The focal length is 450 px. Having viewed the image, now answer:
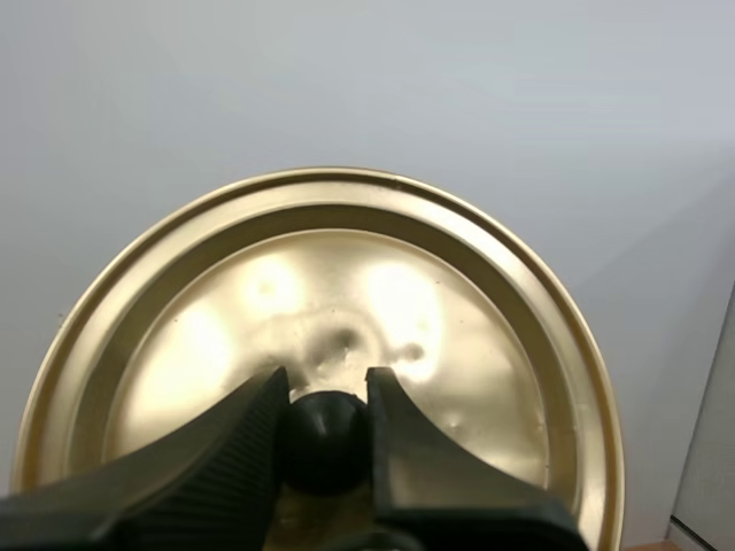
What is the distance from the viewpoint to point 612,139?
52.7 centimetres

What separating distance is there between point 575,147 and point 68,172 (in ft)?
1.684

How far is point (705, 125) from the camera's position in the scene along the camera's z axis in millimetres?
567

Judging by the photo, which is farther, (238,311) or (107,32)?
(107,32)

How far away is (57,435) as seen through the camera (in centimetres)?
13.0

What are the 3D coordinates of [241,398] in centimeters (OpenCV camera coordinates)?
(-3.0, 2.8, 10.0)

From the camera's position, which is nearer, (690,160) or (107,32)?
(107,32)

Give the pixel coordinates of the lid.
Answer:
[345,276]

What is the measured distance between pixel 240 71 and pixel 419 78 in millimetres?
171

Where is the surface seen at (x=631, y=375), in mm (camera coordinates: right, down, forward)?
(358, 143, 622)

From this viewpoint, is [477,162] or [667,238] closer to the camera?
[477,162]

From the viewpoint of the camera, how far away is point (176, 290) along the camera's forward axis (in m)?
0.152

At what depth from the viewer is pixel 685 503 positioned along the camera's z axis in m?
0.716

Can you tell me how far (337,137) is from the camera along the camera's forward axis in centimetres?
42.9

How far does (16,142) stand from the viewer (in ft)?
1.167

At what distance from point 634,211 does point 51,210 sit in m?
0.630

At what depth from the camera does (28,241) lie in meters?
0.375

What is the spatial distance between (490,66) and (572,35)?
106mm
